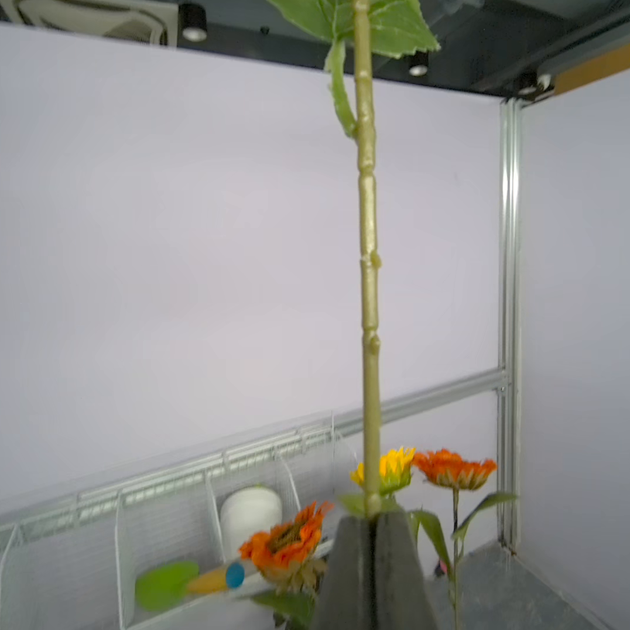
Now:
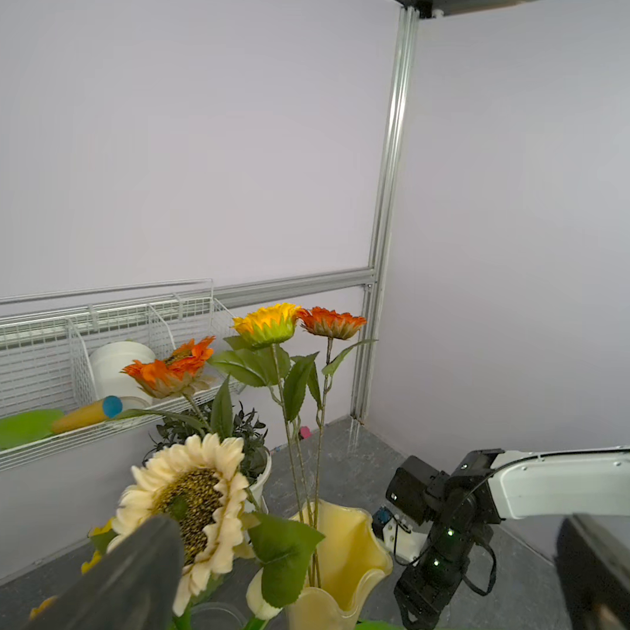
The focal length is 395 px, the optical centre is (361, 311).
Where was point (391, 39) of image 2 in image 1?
[495, 134]
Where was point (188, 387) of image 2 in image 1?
[297, 575]
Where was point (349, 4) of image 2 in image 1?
[446, 118]
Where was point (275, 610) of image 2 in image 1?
out of view
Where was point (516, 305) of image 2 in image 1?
out of view
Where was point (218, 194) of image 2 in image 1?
[333, 325]
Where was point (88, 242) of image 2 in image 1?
[221, 391]
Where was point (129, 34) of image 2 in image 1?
[248, 206]
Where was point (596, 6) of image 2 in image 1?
out of view
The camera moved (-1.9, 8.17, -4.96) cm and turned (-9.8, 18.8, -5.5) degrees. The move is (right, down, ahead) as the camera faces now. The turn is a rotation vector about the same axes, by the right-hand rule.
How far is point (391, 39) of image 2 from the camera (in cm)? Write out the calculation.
In image 1: (495, 134)
Lens distortion: small, but non-square pixels can throw off triangulation
Estimated depth ≈ 86.0 cm
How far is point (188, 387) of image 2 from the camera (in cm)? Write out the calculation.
In image 1: (297, 575)
Lens distortion: small, but non-square pixels can throw off triangulation
Estimated depth ≈ 40.3 cm
